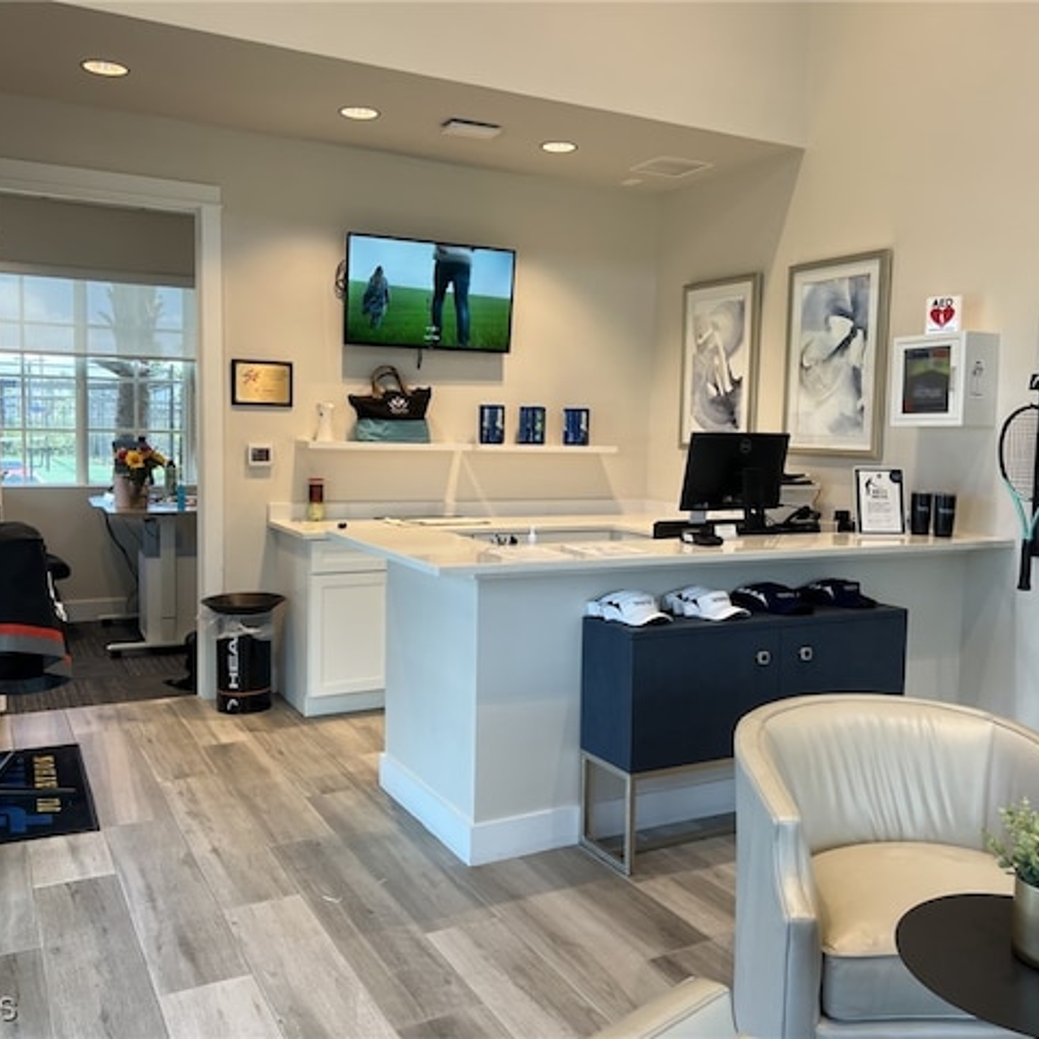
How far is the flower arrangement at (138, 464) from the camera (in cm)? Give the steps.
Edges: (114, 443), (151, 480)
Real size ≈ 31.1 cm
Size in the image = √((151 − 114)² + (480 − 443)²) = 52 px
Focal length ≈ 1030 px
Distance from the camera = focal length × real size / size in the image = 1030 × 31.1 / 52 = 616.0 cm
